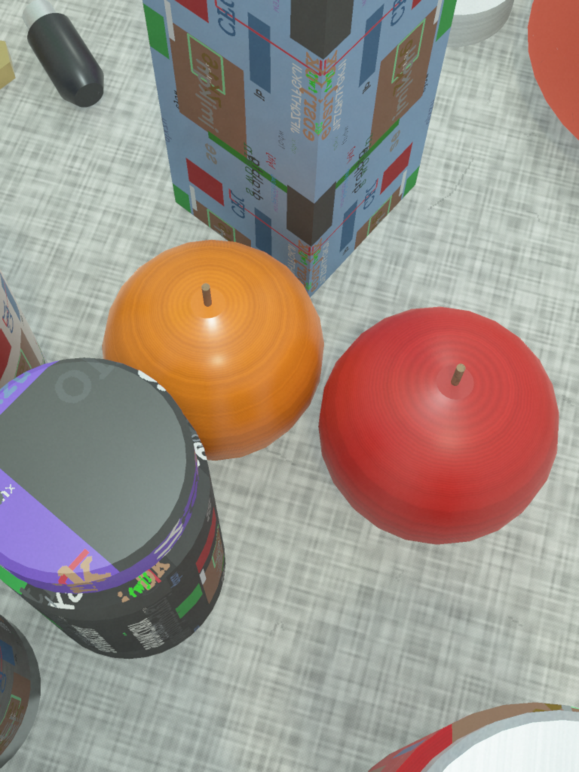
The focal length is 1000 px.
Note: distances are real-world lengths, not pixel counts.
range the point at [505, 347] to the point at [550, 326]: 8 cm
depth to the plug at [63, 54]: 40 cm
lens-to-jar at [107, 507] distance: 23 cm
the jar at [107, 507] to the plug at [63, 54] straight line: 24 cm
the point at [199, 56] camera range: 30 cm
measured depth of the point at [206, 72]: 30 cm
